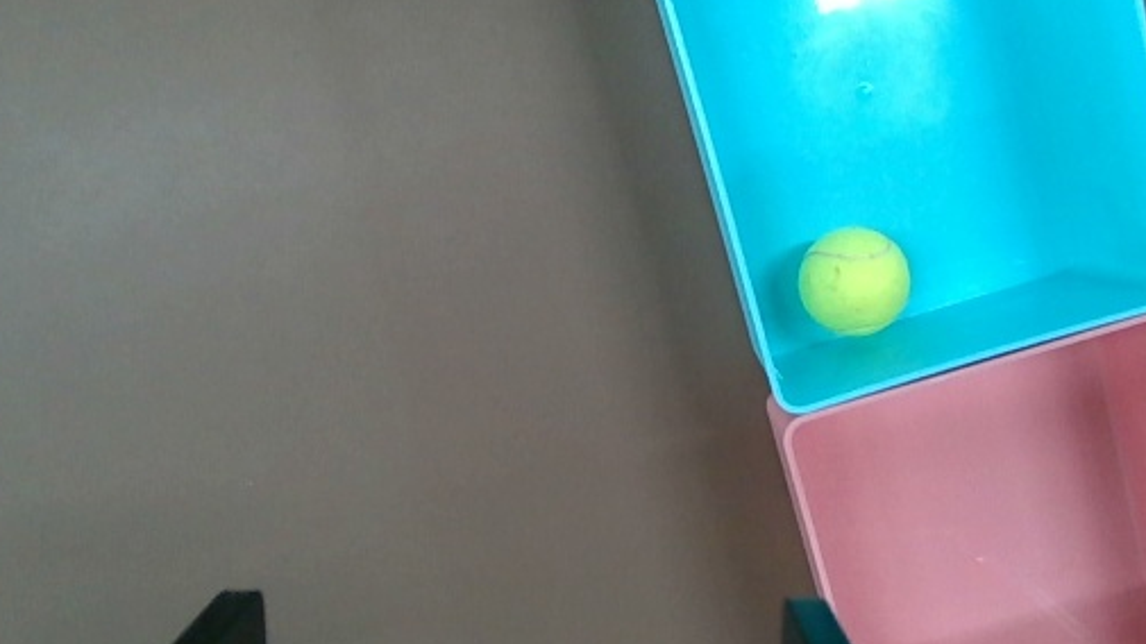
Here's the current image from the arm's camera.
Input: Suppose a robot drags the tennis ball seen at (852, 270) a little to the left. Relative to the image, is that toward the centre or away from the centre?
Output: Toward the centre.
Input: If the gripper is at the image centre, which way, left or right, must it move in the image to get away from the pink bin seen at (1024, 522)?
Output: Left.
